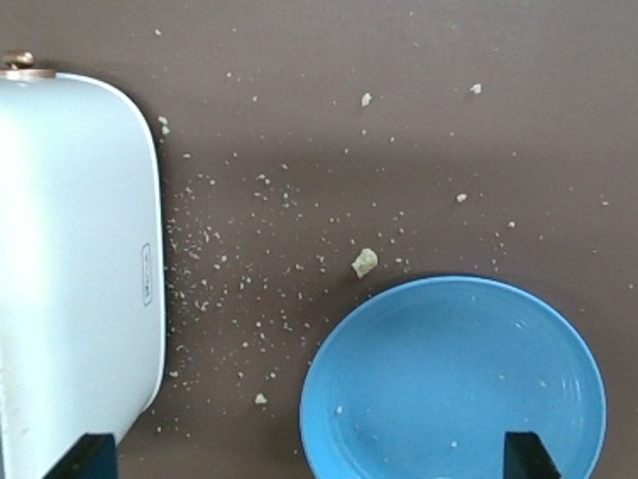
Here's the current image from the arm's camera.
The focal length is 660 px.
Pixel (44, 205) is at a depth of 28 cm.
Looking through the camera, pixel (518, 171) is about 41 cm away.
From the lens, pixel (347, 27) is about 39 cm away.
